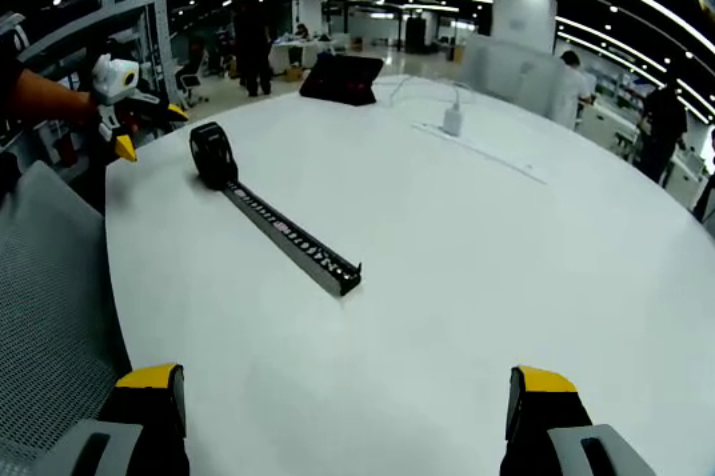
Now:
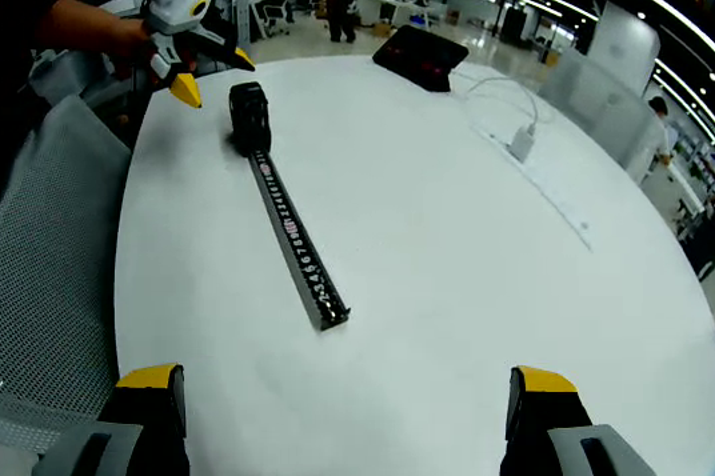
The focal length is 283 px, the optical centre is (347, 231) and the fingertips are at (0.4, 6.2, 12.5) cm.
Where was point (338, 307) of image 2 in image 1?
[349, 270]
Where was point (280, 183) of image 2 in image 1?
[258, 198]
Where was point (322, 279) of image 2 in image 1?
[325, 254]
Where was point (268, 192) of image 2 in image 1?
[250, 208]
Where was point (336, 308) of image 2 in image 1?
[348, 271]
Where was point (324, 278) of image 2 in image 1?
[328, 252]
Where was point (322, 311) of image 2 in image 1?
[335, 277]
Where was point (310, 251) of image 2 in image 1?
[306, 238]
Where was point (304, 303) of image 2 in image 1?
[315, 279]
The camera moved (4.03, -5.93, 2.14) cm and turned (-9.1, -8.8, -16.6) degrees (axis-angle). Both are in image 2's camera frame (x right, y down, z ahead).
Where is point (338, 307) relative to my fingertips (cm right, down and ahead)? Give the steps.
Same point in image 1: (349, 270)
Lens distortion: small
With the camera's turn undone = (349, 270) rotated by (9.1, 8.8, 16.6) degrees = (387, 231)
Shift in y = 231 - 307 = -76 px
Pixels from centre = 231 - 231 = 0 px
Depth = (focal length × move down - pixels from centre × move ahead) / shift = (283 × (-5.93) - 0 × 2.14) / (-76) = (-1678.19 - 0) / (-76) = -1678.19 / (-76) = 22.1 cm
Right of the camera ≈ -0.7 cm
Down from the camera ≈ 6.1 cm
Offset = (right, down, depth) - fingertips = (-0.7, 6.1, 22.1) - (0.4, 6.2, 12.5) = (-1.1, -0.1, 9.6) cm
Between the fingers? no
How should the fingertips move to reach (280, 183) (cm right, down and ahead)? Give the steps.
Same point in image 1: (258, 198)
Lens distortion: small
With the camera's turn undone = (258, 198) rotated by (9.1, 8.8, 16.6) degrees = (321, 135)
Shift in y = 135 - 183 = -48 px
Pixels from centre = 135 - 231 = -96 px
Depth = (focal length × move down - pixels from centre × move ahead) / shift = (283 × (-5.93) - (-96) × 2.14) / (-48) = (-1678.19 - (-205.44)) / (-48) = -1472.75 / (-48) = 30.7 cm
Right of the camera = (x - centre x) × depth / focal length = (280 - 347) × 30.7 / 283 = -7.3 cm
Down from the camera = (y - centre y) × depth / focal length = (183 - 231) × 30.7 / 283 = -5.2 cm
Offset = (right, down, depth) - fingertips = (-7.3, -5.2, 30.7) - (0.4, 6.2, 12.5) = (-7.7, -11.4, 18.2) cm
Between the fingers? no
